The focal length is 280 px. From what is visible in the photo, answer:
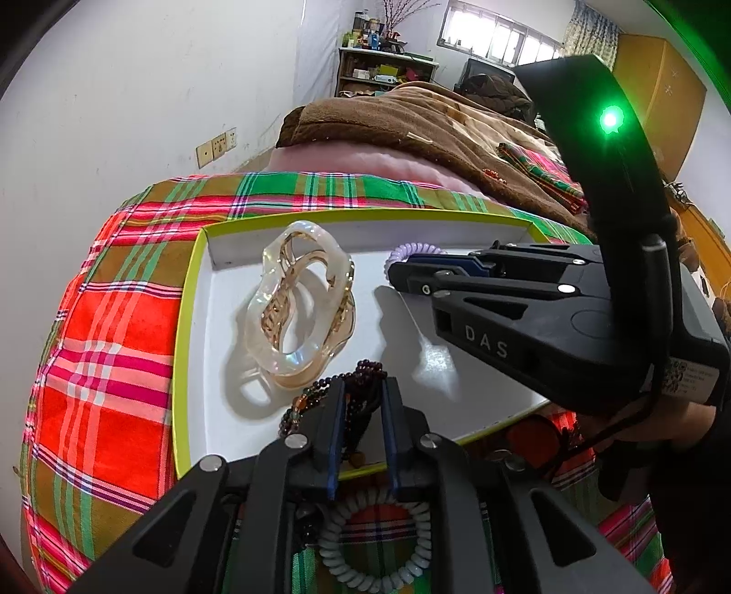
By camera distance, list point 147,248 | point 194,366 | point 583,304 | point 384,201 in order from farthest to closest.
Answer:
point 384,201
point 147,248
point 194,366
point 583,304

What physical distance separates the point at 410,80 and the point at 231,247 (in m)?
2.258

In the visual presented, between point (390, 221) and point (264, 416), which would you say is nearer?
point (264, 416)

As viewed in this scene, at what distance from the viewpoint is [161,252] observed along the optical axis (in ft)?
0.565

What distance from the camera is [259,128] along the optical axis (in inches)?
41.86

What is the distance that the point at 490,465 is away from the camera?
0.228 feet

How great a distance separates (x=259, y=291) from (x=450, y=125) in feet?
1.940

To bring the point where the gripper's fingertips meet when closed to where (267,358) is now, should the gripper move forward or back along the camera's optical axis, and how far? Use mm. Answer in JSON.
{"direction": "back", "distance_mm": 22}

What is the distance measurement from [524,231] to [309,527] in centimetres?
27.5

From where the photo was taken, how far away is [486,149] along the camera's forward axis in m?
0.580

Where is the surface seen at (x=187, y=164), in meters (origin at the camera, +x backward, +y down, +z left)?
(-0.749, -0.528, 0.612)

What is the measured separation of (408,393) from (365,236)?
112mm

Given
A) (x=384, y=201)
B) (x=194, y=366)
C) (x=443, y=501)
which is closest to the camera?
(x=443, y=501)

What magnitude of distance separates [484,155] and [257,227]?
0.544 m

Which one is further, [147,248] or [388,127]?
[388,127]

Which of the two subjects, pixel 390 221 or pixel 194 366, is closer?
pixel 194 366

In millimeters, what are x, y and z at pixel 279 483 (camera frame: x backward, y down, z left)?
(-61, 43, 21)

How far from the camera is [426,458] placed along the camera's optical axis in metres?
0.072

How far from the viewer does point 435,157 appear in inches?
14.03

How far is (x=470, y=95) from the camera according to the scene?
4.931 feet

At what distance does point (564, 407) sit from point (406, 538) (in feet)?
0.300

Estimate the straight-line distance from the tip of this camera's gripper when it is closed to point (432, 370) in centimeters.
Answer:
4.5

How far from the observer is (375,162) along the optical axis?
0.353 m

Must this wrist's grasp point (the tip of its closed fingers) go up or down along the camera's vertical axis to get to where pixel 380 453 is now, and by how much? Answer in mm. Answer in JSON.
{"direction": "down", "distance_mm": 30}

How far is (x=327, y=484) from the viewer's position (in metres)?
0.066

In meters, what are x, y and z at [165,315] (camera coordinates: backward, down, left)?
(-0.145, 0.001, 0.122)

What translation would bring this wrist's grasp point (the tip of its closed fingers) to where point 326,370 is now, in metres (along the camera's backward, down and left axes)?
(-0.011, -0.006, 0.018)
